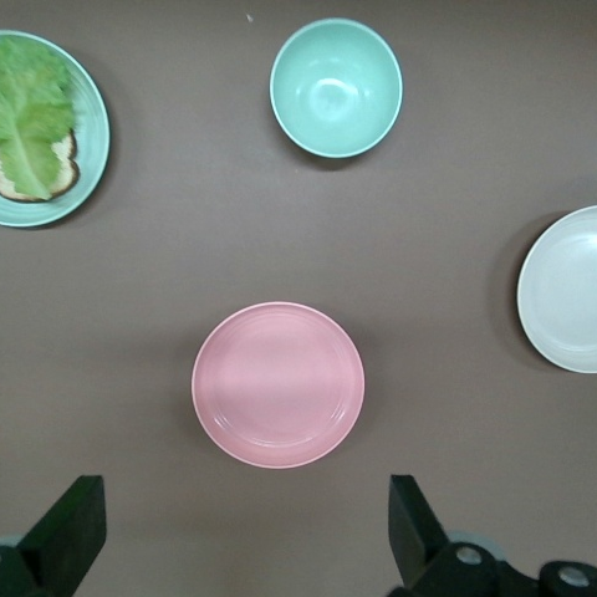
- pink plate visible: Yes.
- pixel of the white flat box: White flat box not visible.
